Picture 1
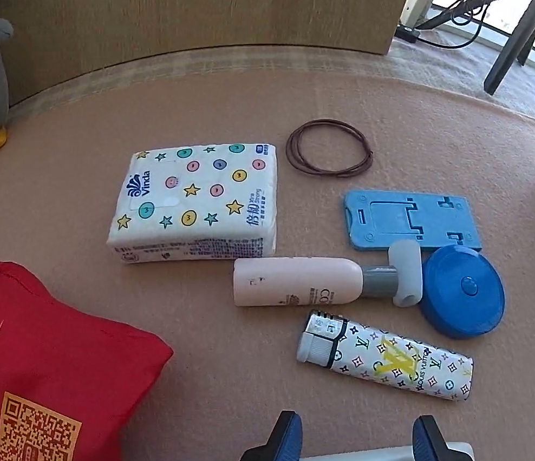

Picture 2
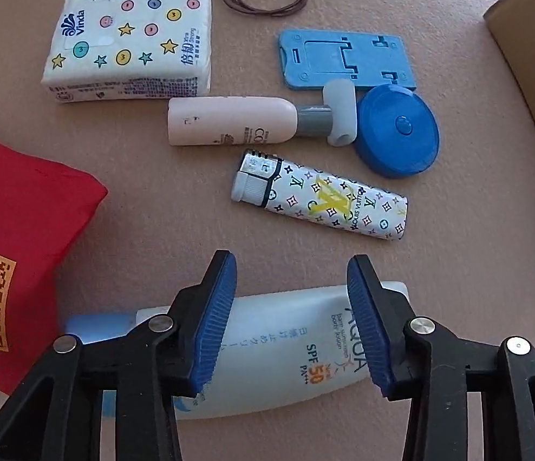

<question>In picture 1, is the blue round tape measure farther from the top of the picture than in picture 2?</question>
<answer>yes</answer>
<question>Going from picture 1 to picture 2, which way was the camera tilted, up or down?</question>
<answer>down</answer>
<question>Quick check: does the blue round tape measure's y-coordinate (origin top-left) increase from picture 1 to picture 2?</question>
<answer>no</answer>
